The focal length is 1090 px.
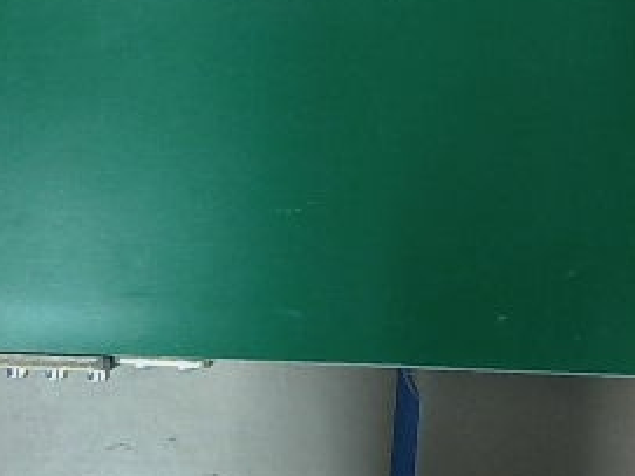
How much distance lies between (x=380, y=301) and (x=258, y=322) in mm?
43

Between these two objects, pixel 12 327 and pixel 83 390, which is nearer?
pixel 12 327

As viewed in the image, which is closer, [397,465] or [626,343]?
[626,343]

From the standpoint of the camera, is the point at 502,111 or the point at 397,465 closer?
the point at 502,111

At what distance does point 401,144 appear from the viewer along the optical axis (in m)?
0.374

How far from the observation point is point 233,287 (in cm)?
37.4

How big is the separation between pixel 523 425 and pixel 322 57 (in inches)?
6.91

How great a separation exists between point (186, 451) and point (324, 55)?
175 millimetres

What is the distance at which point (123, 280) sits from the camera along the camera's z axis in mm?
374

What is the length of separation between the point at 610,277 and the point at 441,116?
0.080 metres

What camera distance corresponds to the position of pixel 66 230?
37.4 cm

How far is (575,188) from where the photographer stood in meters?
0.374

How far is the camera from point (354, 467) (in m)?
0.444

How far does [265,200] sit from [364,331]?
56 millimetres

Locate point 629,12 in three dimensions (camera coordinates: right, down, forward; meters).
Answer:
(0.105, -0.075, 0.373)

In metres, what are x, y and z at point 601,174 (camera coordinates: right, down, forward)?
(0.097, -0.021, 0.374)

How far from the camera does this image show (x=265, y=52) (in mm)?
374

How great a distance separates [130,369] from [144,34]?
143 mm

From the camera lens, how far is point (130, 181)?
1.228 ft

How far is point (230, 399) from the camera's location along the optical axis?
0.444 meters

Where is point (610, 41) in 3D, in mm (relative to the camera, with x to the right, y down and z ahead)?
(99, -66, 373)
